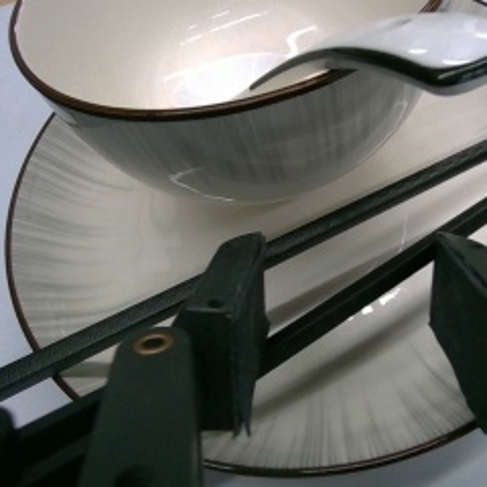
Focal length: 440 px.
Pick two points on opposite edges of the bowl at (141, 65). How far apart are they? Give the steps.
Actual size ≈ 8.4 cm
Opposite edges: (51, 101), (414, 101)
Size in pixels = 414 − 51 = 363 px
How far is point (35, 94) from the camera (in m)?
0.213
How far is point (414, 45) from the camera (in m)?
0.065
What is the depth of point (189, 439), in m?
0.050
